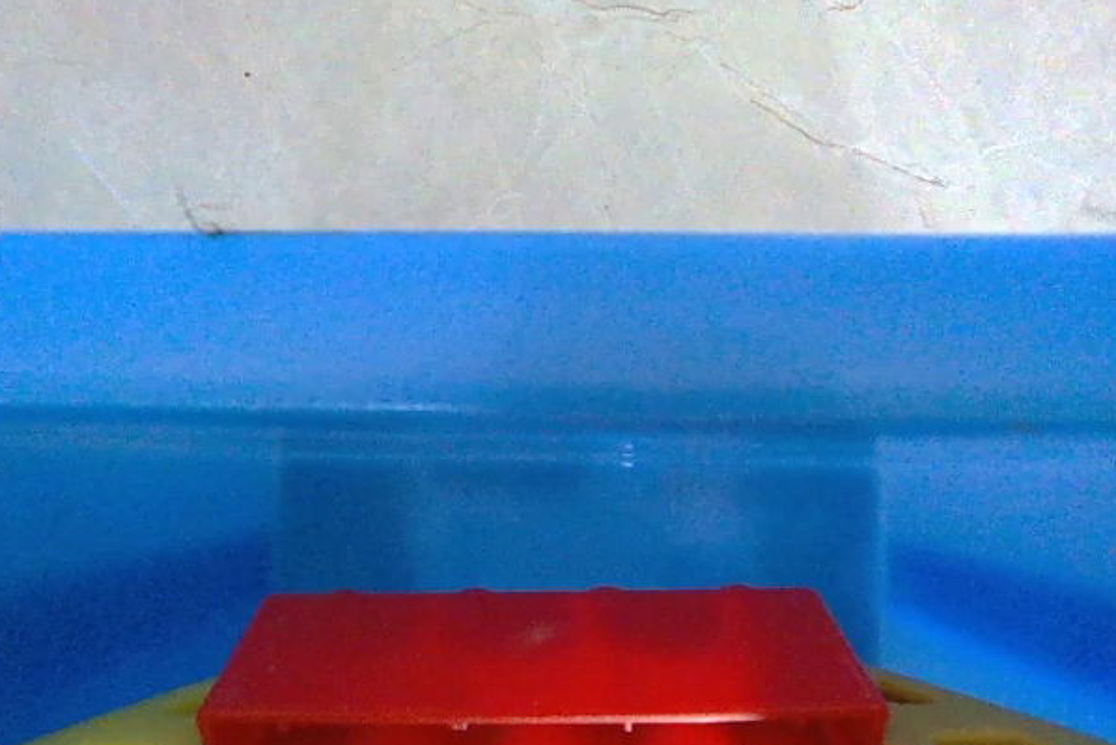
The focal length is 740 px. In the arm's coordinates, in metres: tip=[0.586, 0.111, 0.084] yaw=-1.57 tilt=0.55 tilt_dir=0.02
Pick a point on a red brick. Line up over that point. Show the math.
Red brick: pixel (542, 663)
Spot straight below the gripper: (544, 708)
Error right in the picture ~ 0.000 m
Error up in the picture ~ 0.010 m
Picture right, in the arm's axes = (cos(yaw), sin(yaw)) = (cos(-1.57), sin(-1.57)) = (0.001, -1.000)
Picture up, in the arm's axes = (-sin(yaw), cos(yaw)) = (1.000, 0.001)
Move = error right * picture right + error up * picture up = 0.000 * (0.001, -1.000) + 0.010 * (1.000, 0.001) = (0.010, 0.000) m
New position = tip + move = (0.586, 0.111) + (0.010, 0.000) = (0.596, 0.111) m
Length of the move = sqrt(0.010**2 + 0.000**2) = 0.010 m
Lined up to begin with (within 0.02 m)? 0.010 < 0.02, so yes
